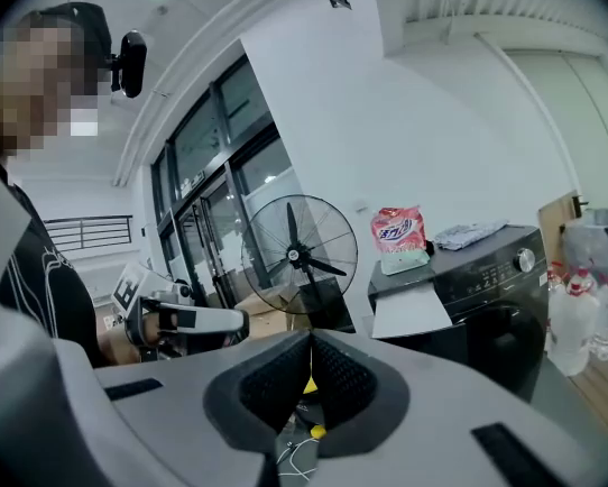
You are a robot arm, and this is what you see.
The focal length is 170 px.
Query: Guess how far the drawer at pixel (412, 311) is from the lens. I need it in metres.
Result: 0.35 metres.
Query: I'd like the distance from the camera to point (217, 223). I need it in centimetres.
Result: The camera is 247 centimetres from point (217, 223).
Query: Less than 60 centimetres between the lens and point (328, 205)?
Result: No
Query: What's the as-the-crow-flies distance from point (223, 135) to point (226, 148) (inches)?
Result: ~15 inches
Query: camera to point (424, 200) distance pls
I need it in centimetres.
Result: Looks like 100 centimetres.
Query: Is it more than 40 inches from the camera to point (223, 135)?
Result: Yes
